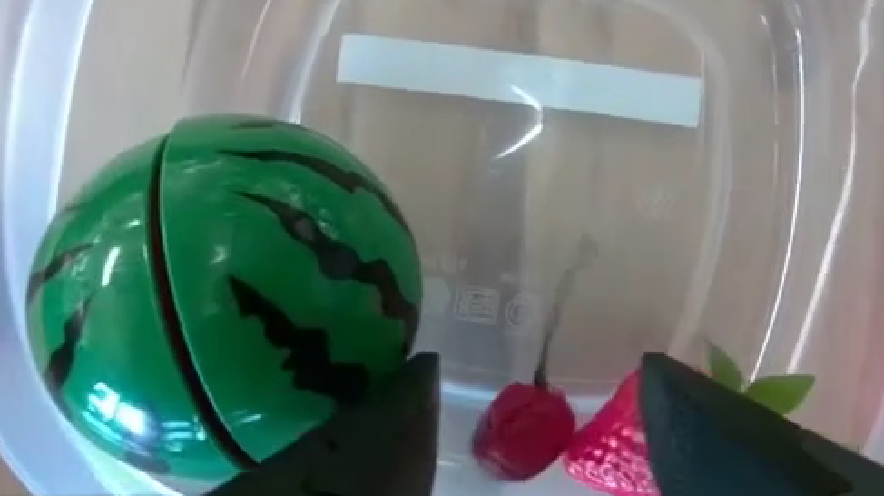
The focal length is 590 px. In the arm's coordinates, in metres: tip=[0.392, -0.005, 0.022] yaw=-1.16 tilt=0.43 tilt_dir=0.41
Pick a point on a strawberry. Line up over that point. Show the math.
Strawberry: pixel (612, 462)
Where the gripper would land: (542, 372)
Offset right in the image ≈ 0.013 m
Offset up in the image ≈ -0.017 m
Image right, in the arm's axes = (cos(yaw), sin(yaw)) = (cos(-1.16), sin(-1.16)) = (0.399, -0.917)
Image up, in the arm's axes = (-sin(yaw), cos(yaw)) = (0.917, 0.399)
Move = offset right · image right + offset up · image up = 0.013 · (0.399, -0.917) + (-0.017) · (0.917, 0.399) = (-0.010, -0.019) m
Target = tip + move = (0.392, -0.005) + (-0.010, -0.019) = (0.382, -0.024) m
Distance to move = √((-0.010)² + (-0.019)²) = 0.021 m
Lined up before the move (within 0.02 m)? 0.021 ≥ 0.02, so no
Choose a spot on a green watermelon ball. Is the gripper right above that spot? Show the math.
Green watermelon ball: pixel (224, 295)
Where the gripper would land: (542, 372)
Offset right in the image ≈ -0.047 m
Offset up in the image ≈ 0.015 m
Image right, in the arm's axes = (cos(yaw), sin(yaw)) = (cos(-1.16), sin(-1.16)) = (0.399, -0.917)
Image up, in the arm's axes = (-sin(yaw), cos(yaw)) = (0.917, 0.399)
Move = offset right · image right + offset up · image up = -0.047 · (0.399, -0.917) + 0.015 · (0.917, 0.399) = (-0.005, 0.049) m
Target = tip + move = (0.392, -0.005) + (-0.005, 0.049) = (0.387, 0.044) m
Distance to move = √((-0.005)² + 0.049²) = 0.049 m
Lined up (within 0.02 m)? 0.049 ≥ 0.02, so no
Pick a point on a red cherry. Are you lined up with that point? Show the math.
Red cherry: pixel (521, 426)
Where the gripper would land: (542, 372)
Offset right in the image ≈ -0.005 m
Offset up in the image ≈ -0.010 m
Image right, in the arm's axes = (cos(yaw), sin(yaw)) = (cos(-1.16), sin(-1.16)) = (0.399, -0.917)
Image up, in the arm's axes = (-sin(yaw), cos(yaw)) = (0.917, 0.399)
Move = offset right · image right + offset up · image up = -0.005 · (0.399, -0.917) + (-0.010) · (0.917, 0.399) = (-0.011, 0.001) m
Target = tip + move = (0.392, -0.005) + (-0.011, 0.001) = (0.381, -0.004) m
Distance to move = √((-0.011)² + 0.001²) = 0.011 m
Lined up (within 0.02 m)? 0.011 < 0.02, so yes
